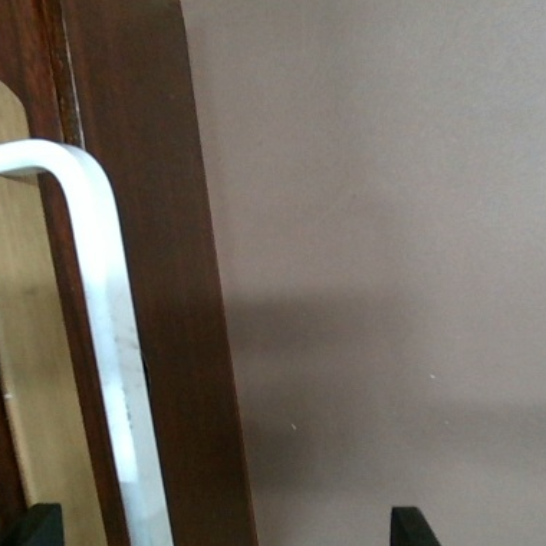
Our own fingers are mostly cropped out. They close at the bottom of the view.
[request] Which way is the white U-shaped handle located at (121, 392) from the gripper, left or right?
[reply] Left
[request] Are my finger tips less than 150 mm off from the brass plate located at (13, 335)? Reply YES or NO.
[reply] YES
